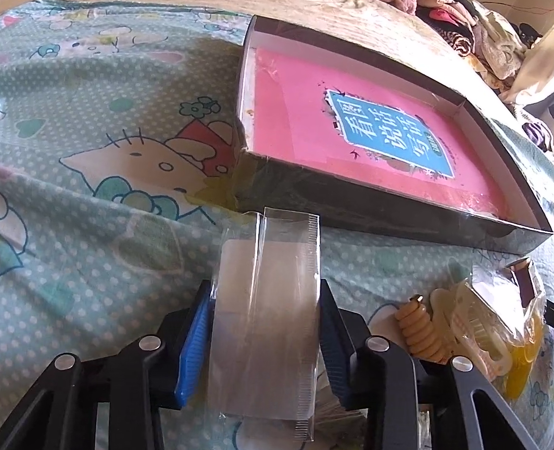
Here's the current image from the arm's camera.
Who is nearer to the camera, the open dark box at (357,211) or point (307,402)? Point (307,402).
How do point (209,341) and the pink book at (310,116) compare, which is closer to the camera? Point (209,341).
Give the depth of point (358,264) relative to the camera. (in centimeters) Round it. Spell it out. Fifteen centimetres.
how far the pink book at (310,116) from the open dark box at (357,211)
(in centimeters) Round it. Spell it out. Ten centimetres.
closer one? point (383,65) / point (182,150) Point (182,150).
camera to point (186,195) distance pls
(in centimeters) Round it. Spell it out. Thirteen centimetres.
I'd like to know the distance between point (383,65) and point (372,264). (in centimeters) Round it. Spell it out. Twenty-six centimetres.
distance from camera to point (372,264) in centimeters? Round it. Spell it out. Fifteen centimetres.
